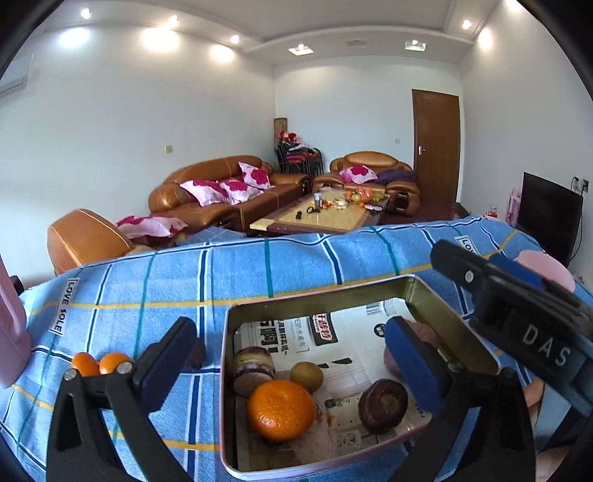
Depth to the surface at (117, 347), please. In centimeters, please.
18
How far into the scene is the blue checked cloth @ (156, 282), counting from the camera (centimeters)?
24
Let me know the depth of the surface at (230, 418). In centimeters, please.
12
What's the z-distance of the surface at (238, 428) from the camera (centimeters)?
13
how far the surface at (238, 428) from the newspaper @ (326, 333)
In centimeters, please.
13
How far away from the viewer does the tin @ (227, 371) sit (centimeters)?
14
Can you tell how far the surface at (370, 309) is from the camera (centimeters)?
23
